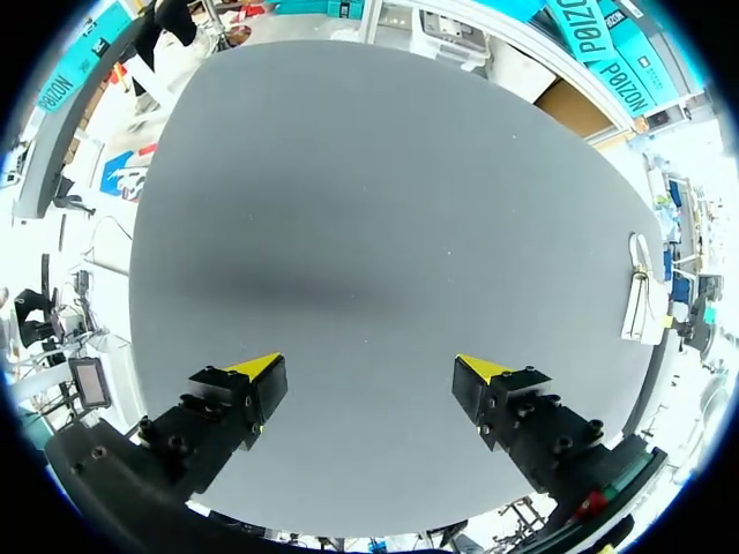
Q1. I'd like the distance from the camera to the spot at (519,133). Report lengths in cm. Say it as you would aloud.
A1. twenty-three centimetres

Q2. Compare the spot at (437,75) with the spot at (554,416): which one is closer to the camera?
A2. the spot at (554,416)

Q3. Estimate depth: the spot at (469,121). Report lengths in cm. Say it as you would aloud.
A3. twenty-two centimetres

Q4. What depth would a depth sensor at the camera report for the spot at (471,260)? Report lengths in cm. Say it as you would aloud.
A4. twenty-two centimetres

Q5. Could you estimate how far the spot at (532,285) is from the camera? Report lengths in cm. Say it as you would aloud.
A5. twenty-three centimetres

